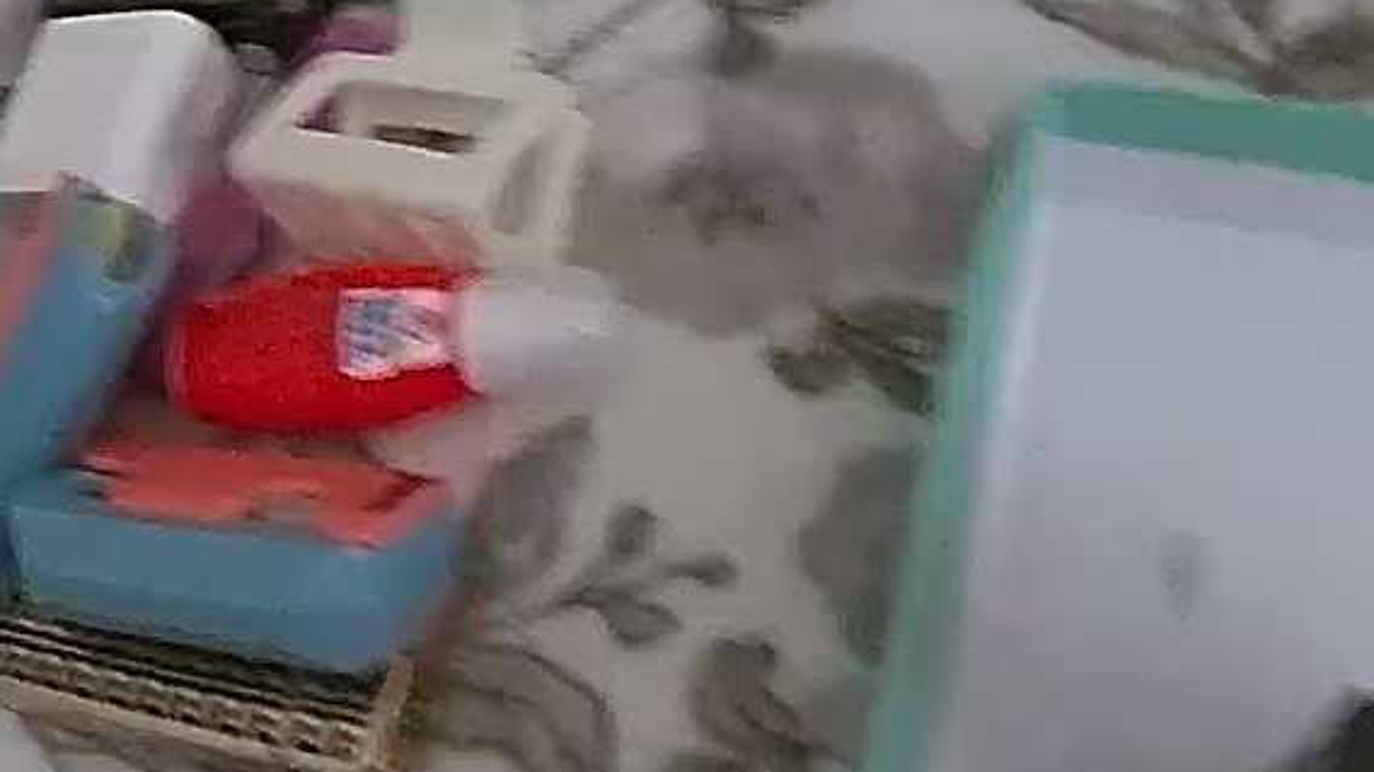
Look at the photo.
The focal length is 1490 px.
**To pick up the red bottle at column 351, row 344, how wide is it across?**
26 mm

